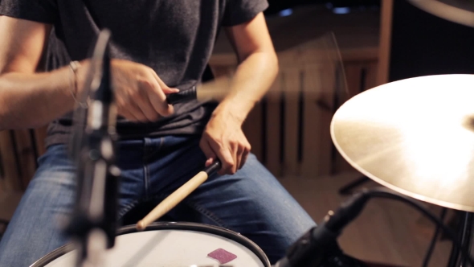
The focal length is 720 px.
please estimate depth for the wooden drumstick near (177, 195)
It's roughly 134.5 cm from the lens.
